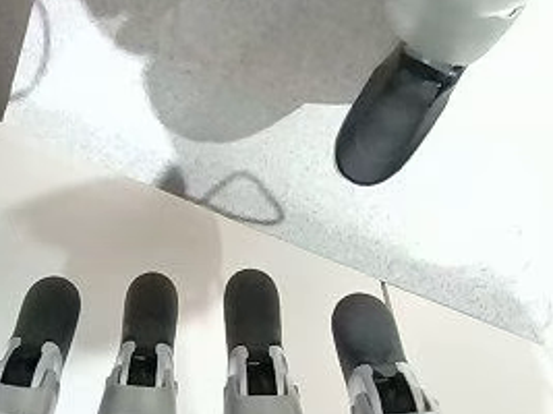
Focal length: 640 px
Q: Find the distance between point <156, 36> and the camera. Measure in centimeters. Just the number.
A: 58.0
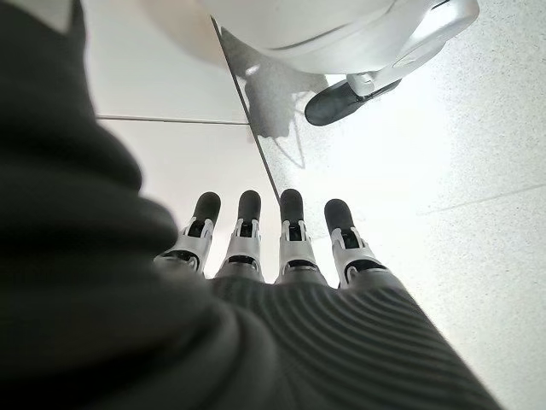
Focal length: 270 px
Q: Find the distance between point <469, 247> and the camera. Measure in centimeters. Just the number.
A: 55.6
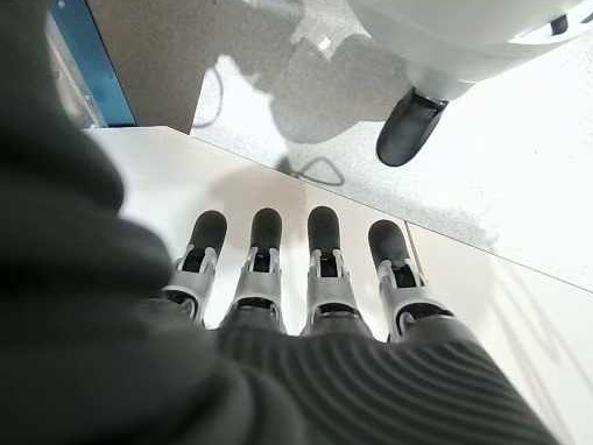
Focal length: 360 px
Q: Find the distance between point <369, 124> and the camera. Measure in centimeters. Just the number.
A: 56.3
